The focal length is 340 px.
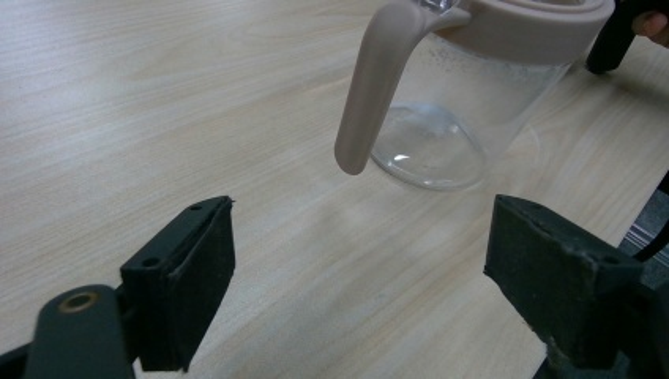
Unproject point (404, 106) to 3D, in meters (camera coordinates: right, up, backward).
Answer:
(0.031, 0.037, -0.153)

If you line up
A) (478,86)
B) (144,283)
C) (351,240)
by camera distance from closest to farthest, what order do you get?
(144,283)
(478,86)
(351,240)

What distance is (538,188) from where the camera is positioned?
196 millimetres

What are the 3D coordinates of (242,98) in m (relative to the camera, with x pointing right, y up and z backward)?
(-0.056, 0.055, -0.205)

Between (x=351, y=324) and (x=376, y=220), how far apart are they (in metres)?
0.052

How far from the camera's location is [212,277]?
0.274ft

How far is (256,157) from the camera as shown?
17.9cm

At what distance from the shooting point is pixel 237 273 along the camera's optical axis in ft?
0.453

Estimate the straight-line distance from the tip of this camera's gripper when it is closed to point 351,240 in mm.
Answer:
45

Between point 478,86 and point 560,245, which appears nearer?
point 560,245

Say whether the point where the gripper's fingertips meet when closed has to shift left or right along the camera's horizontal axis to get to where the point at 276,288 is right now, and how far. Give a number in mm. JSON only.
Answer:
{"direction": "left", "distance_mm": 33}

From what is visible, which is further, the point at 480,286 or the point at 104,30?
the point at 104,30

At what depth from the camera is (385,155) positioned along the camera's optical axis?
17.8cm

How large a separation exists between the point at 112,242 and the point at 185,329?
9.1 centimetres

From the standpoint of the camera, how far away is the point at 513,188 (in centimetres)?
19.3

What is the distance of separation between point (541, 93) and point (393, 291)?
0.103m

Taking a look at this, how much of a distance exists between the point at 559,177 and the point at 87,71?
0.288m

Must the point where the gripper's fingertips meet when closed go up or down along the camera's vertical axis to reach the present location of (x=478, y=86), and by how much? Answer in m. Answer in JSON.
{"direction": "up", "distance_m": 0.048}

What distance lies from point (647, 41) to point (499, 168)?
0.317m

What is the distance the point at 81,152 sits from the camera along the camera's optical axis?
0.163 metres

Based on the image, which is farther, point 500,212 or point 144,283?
point 500,212

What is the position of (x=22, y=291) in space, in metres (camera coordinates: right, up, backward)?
(-0.112, -0.036, -0.122)

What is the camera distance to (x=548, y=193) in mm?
194

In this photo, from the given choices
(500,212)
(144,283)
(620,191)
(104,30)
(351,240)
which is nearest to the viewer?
(144,283)

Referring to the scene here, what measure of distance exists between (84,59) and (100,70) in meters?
0.015

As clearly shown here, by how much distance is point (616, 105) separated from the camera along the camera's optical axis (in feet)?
0.886

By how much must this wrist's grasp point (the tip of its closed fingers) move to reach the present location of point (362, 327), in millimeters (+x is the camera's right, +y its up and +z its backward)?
(1, -46, -19)
